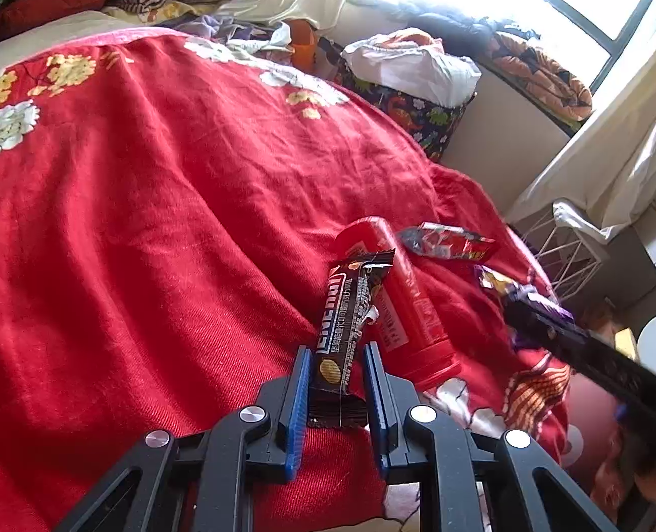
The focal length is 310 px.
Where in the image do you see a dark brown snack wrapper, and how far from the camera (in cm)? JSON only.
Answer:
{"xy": [345, 333], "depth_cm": 11.3}

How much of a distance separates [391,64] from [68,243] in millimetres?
1028

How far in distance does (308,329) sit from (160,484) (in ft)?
0.302

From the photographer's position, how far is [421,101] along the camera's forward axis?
895mm

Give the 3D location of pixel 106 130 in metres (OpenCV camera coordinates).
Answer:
(-0.152, -0.096, 0.159)

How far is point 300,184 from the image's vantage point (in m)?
0.191

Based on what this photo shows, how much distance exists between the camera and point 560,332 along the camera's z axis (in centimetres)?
12.9

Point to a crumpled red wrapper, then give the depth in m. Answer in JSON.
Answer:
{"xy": [445, 242], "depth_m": 0.220}

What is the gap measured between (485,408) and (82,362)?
0.638ft

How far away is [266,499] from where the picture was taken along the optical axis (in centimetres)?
7.4

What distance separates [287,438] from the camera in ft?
0.225

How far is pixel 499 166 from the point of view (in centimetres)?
121.9

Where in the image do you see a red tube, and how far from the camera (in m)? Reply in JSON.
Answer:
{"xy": [397, 305], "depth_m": 0.139}

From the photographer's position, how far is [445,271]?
21.4 centimetres

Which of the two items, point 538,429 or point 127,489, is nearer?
point 127,489

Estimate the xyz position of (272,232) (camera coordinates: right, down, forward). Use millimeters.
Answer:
(-28, -17, 153)

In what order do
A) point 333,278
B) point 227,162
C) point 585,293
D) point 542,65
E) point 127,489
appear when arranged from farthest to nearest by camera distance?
point 585,293, point 542,65, point 227,162, point 333,278, point 127,489

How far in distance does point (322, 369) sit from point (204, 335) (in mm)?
45

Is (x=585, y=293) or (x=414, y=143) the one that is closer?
(x=414, y=143)

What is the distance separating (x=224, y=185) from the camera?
164mm
